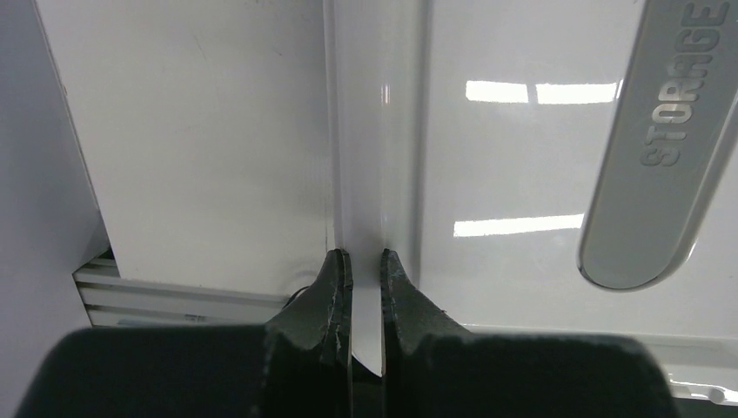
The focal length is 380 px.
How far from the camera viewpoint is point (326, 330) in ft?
0.241

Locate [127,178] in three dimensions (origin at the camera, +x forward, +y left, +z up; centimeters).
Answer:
(32.5, 20.5, 2.7)

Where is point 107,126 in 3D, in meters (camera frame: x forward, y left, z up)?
(0.306, 0.210, 0.067)

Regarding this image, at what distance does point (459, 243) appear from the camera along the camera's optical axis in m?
0.180

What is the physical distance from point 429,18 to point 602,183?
0.351ft

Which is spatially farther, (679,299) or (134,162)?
(134,162)

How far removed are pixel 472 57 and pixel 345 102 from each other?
0.065 m

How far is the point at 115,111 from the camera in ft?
0.983

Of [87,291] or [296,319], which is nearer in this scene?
[296,319]

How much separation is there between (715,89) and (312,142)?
235 millimetres

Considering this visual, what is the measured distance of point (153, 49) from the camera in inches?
10.86

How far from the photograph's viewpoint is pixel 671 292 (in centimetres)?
17.6

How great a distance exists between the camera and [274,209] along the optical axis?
324 mm

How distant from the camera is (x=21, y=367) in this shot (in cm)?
34.3

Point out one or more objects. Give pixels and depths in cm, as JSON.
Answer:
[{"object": "grey handle strip", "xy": [661, 148], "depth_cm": 16.1}]

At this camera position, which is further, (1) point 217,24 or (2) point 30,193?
(2) point 30,193

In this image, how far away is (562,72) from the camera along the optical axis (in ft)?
0.509
